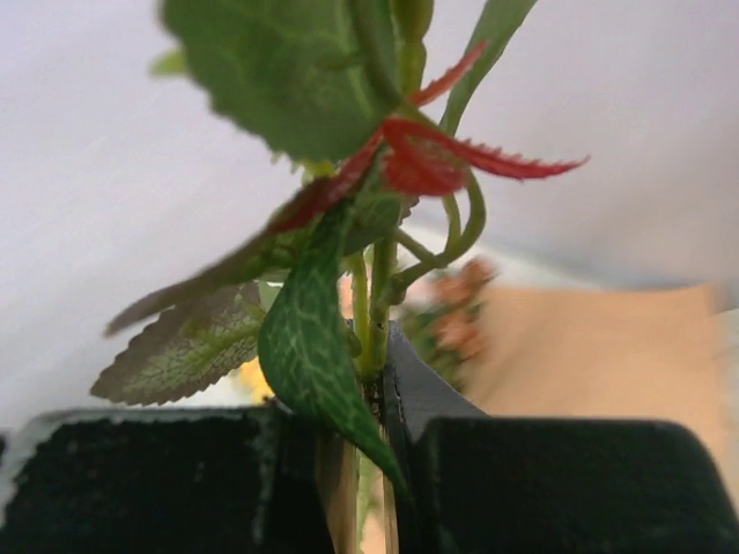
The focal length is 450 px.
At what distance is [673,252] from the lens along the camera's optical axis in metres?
0.493

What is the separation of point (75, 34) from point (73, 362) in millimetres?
457

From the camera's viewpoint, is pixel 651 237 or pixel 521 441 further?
pixel 651 237

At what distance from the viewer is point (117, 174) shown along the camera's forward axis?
64.3 cm

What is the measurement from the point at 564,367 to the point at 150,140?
637 mm

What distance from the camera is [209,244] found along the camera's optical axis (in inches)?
30.37

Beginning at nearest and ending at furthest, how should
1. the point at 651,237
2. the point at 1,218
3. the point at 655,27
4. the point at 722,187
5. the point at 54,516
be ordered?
the point at 54,516 < the point at 655,27 < the point at 722,187 < the point at 651,237 < the point at 1,218

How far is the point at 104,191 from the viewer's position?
64.0cm

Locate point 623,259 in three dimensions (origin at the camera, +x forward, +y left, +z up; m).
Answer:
(0.550, -0.313, 0.021)

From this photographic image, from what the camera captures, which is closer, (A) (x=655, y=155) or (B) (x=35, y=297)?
(A) (x=655, y=155)

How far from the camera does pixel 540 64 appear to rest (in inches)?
17.83

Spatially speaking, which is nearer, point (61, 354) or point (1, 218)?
point (1, 218)

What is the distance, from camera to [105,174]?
633 millimetres

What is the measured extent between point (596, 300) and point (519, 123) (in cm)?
23.7

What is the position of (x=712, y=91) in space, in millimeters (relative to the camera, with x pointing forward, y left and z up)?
(366, -282, 152)

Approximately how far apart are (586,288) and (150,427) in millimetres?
629

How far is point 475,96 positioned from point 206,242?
48.8cm

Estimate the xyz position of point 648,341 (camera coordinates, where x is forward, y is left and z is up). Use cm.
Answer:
(49.1, -30.8, -7.1)

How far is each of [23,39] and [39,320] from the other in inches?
14.22

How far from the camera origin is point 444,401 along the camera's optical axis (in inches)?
3.16

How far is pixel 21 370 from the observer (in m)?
0.642

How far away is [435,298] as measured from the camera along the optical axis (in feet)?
1.973

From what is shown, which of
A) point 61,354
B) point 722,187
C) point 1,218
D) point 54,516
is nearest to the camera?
point 54,516
